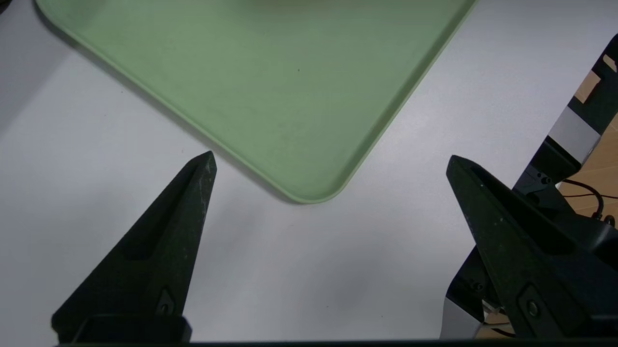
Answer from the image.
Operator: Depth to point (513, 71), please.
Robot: 29.5cm
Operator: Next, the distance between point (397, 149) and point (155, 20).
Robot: 22.1cm
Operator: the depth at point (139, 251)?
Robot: 7.7cm
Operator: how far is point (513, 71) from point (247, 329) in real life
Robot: 33.7cm
